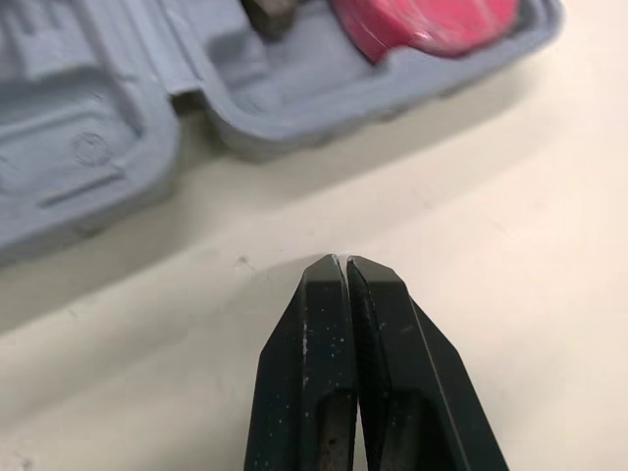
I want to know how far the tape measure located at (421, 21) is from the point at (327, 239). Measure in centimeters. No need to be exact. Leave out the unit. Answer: 7
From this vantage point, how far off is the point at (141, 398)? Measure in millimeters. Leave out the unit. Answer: 89
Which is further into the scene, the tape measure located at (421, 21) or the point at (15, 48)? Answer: tape measure located at (421, 21)
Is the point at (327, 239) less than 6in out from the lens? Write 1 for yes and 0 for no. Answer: 1
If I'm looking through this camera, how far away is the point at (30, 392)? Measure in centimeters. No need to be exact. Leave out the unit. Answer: 8
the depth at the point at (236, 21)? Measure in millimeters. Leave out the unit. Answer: 95
